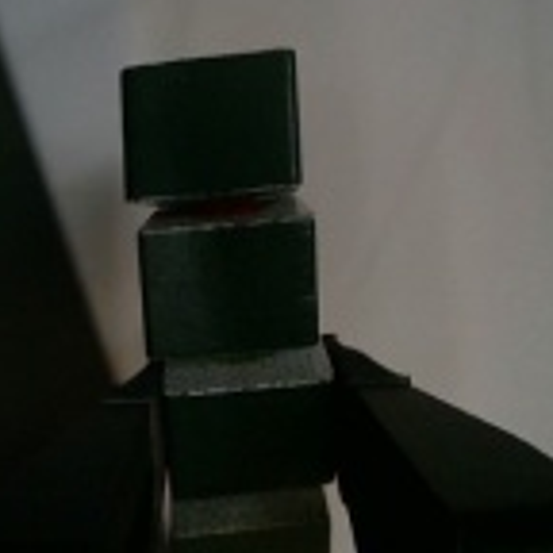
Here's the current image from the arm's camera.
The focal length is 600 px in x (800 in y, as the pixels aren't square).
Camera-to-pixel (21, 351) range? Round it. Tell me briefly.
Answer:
Looks like 19 cm.
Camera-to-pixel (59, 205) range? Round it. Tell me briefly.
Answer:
Looks like 19 cm.
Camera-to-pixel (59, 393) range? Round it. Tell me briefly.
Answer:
Looks like 20 cm.
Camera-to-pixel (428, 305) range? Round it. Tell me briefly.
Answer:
Looks like 27 cm.
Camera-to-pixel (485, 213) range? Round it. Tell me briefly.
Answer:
Looks like 27 cm.
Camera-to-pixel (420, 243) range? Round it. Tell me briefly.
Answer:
Looks like 26 cm.
